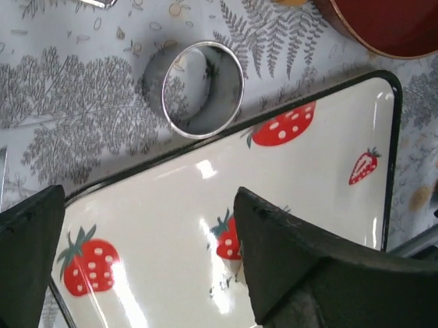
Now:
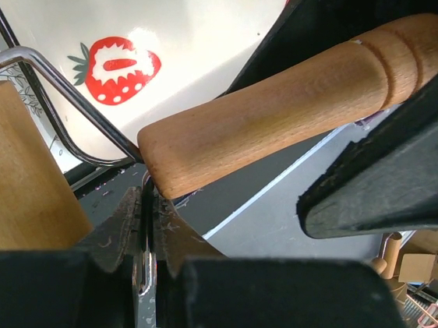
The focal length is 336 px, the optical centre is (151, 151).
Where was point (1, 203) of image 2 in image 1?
out of view
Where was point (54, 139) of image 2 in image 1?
out of view
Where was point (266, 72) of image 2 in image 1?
moved
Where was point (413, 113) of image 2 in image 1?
moved
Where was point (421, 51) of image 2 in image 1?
out of view
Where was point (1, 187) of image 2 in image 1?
out of view
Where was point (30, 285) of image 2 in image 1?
on the gripper
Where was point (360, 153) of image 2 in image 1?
moved
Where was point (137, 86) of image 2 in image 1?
out of view
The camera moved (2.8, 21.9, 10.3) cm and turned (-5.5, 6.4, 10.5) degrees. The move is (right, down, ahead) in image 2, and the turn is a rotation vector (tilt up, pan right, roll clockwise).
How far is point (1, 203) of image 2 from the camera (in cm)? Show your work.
Same point in image 1: out of view, so can't triangulate
Depth by eye: about 10.7 cm
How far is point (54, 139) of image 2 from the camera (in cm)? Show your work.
Same point in image 1: out of view, so can't triangulate
Depth by eye: about 22.7 cm
